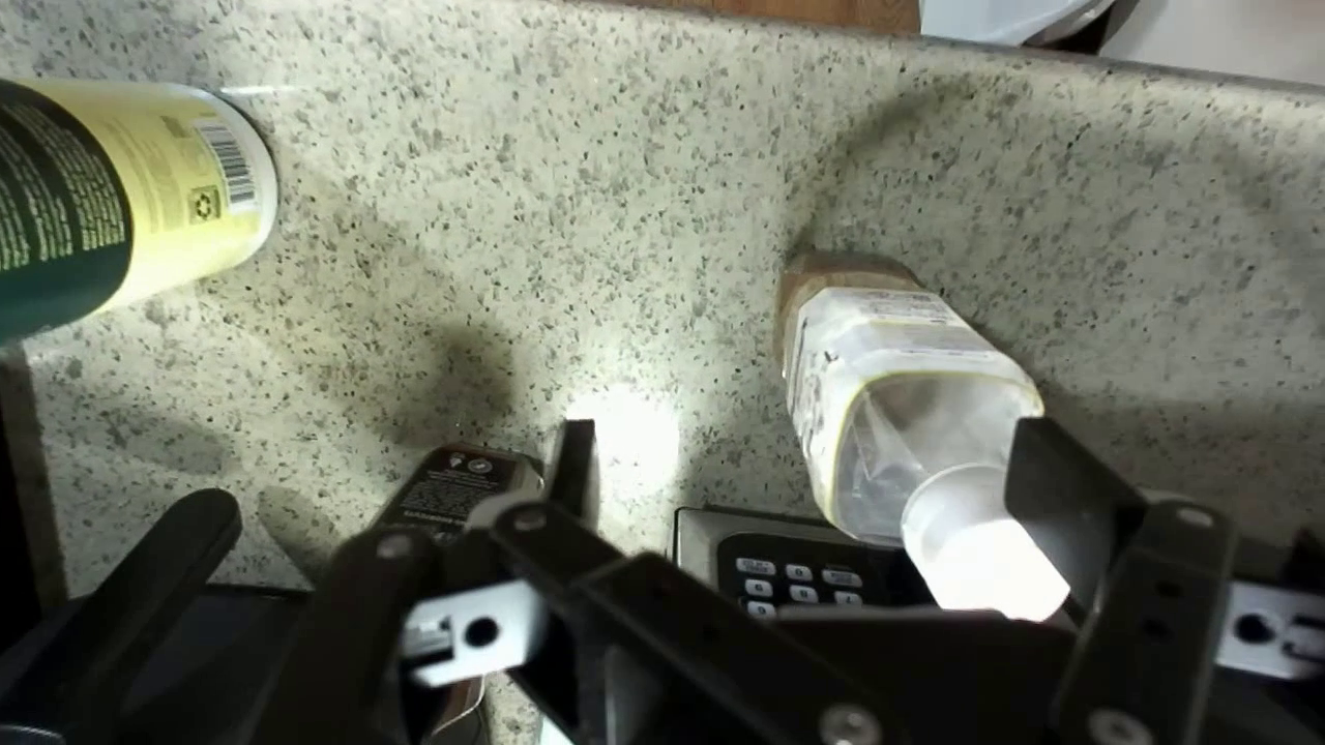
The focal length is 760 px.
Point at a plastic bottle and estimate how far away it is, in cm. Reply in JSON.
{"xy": [136, 161], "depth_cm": 26.2}
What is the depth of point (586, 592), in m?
0.093
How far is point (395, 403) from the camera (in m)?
0.390
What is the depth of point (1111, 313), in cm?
36.7
